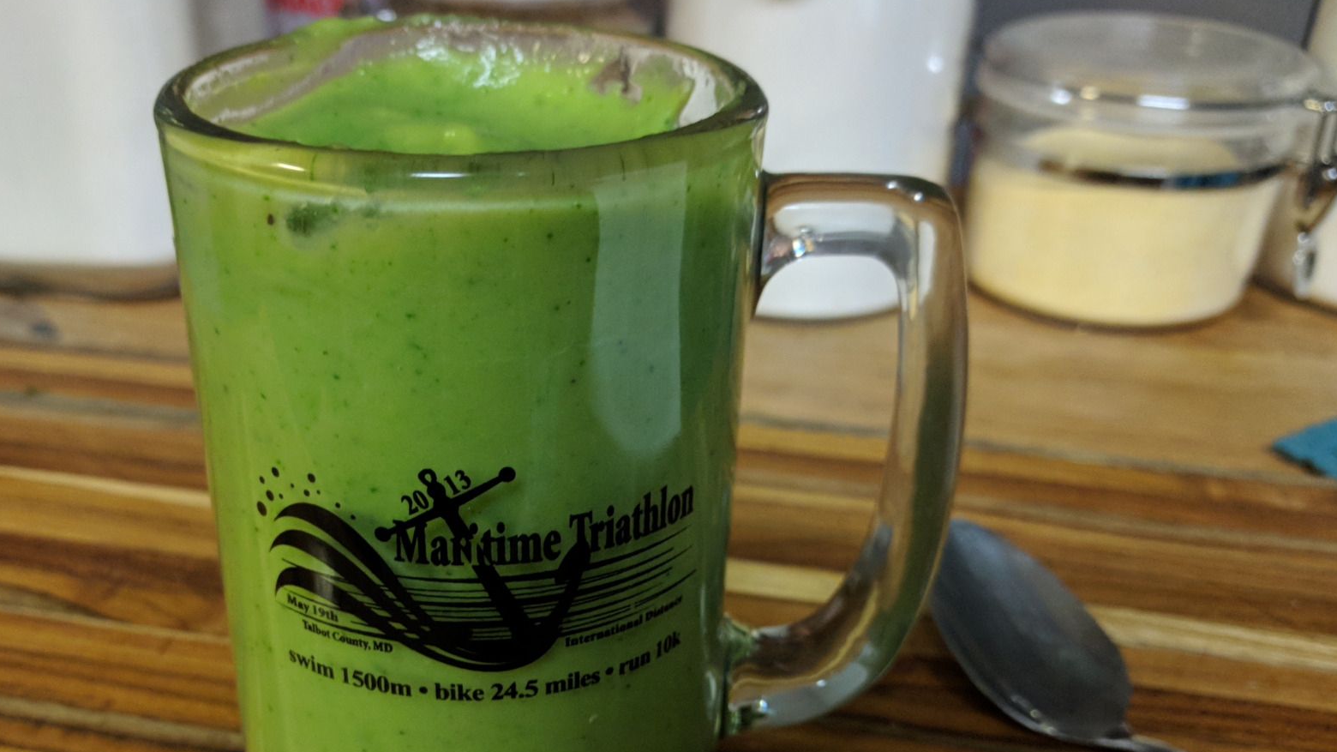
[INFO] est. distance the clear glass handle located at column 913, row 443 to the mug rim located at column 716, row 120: 2.9 inches
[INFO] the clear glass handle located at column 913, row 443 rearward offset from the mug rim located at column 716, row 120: 2.1 inches
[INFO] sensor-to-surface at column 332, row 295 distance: 8.7 inches
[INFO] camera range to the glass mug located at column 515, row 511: 9.0 inches
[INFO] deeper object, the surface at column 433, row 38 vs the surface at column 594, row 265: the surface at column 433, row 38
